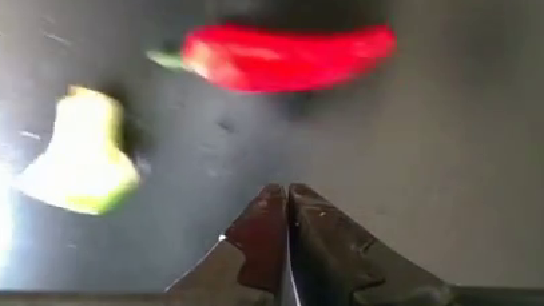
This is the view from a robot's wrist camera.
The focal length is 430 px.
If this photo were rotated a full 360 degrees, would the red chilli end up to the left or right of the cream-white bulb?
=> right
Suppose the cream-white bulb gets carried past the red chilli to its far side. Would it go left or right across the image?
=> right
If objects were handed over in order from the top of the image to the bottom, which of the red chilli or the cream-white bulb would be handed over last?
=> the cream-white bulb
